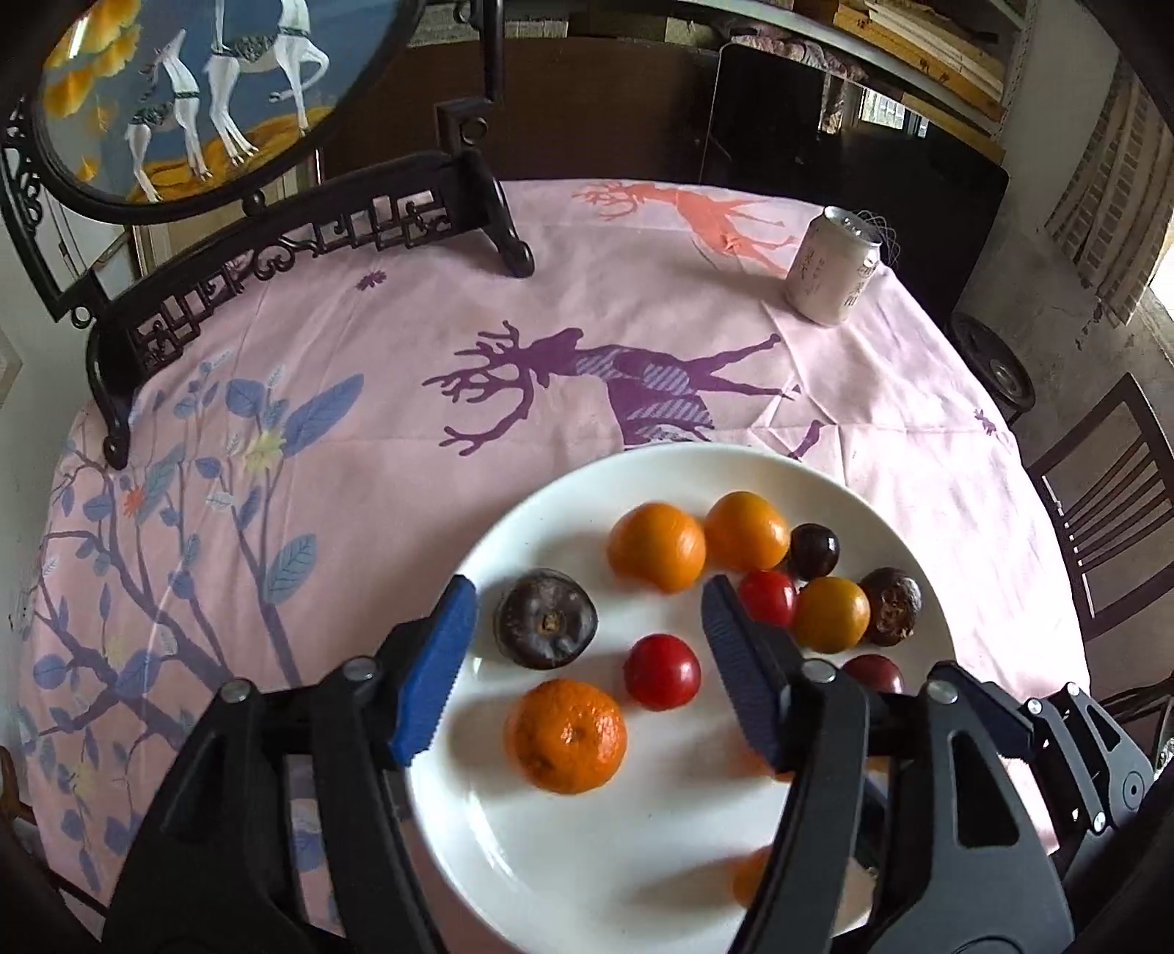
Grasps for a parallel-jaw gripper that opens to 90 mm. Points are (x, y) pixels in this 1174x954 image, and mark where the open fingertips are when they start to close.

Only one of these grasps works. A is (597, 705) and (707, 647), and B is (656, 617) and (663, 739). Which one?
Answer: B

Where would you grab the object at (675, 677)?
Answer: [[629, 620], [679, 732]]

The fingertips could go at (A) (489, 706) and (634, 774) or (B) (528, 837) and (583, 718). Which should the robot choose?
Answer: A

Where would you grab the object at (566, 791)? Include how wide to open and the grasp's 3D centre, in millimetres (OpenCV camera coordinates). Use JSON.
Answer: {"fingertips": [[539, 797], [588, 673]], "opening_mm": 57, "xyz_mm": [-9, 106, 154]}

